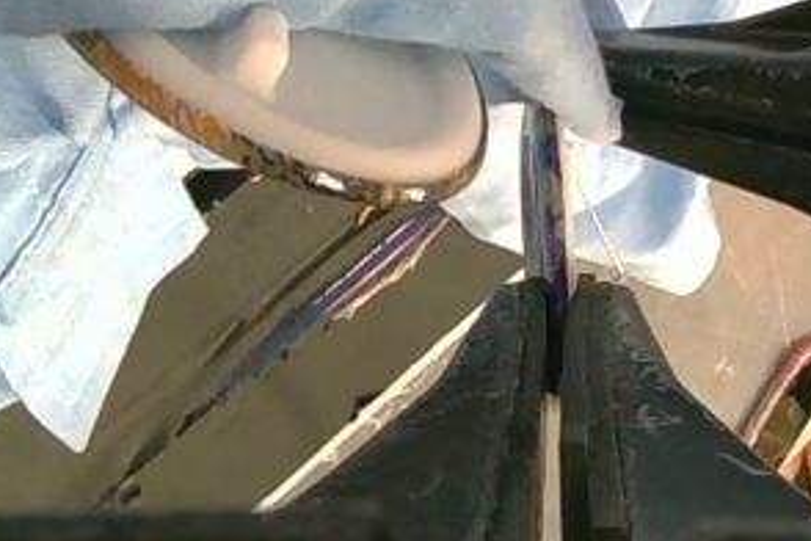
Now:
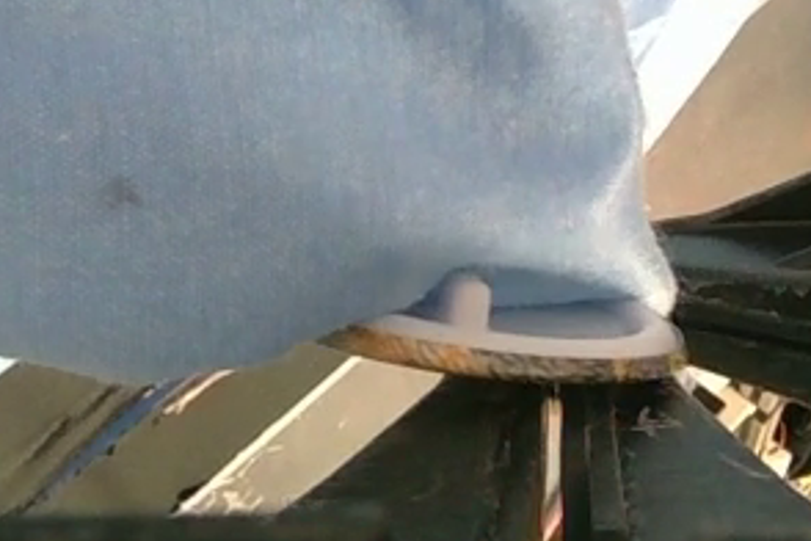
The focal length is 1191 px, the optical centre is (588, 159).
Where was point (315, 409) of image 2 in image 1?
hidden
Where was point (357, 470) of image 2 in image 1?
on the gripper
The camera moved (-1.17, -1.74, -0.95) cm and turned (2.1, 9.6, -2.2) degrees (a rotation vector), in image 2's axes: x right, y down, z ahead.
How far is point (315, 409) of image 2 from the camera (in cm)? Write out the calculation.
Match in image 1: hidden, so can't triangulate
Depth ≈ 40.7 cm
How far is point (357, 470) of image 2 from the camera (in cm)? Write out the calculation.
Match in image 1: it moves with the camera, so can't triangulate
Depth ≈ 8.5 cm
